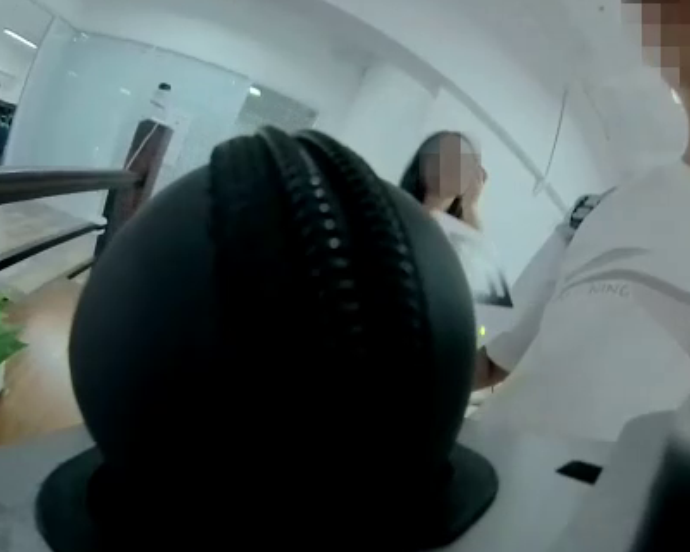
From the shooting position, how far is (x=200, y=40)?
1.984m

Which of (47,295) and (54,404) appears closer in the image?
(54,404)

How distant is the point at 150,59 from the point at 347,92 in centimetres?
233.4

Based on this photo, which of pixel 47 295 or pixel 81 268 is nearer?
pixel 47 295

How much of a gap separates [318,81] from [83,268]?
307.6 centimetres

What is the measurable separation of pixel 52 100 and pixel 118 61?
96.5 centimetres

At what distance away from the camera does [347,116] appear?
2.850m

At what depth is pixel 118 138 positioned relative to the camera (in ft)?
6.582

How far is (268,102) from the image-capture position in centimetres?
268.2

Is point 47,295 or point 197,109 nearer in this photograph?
point 47,295

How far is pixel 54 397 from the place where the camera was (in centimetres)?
22.7

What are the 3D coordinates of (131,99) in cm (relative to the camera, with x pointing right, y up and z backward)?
(-223.3, 205.8, -192.4)

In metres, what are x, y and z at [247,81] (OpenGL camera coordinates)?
(-0.963, 2.213, -2.382)

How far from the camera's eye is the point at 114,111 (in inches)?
73.87

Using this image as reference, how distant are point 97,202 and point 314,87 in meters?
2.932

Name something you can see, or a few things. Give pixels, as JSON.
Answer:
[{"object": "case", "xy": [264, 370]}]

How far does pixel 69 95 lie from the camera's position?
1.534 meters

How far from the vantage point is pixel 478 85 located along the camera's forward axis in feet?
4.170
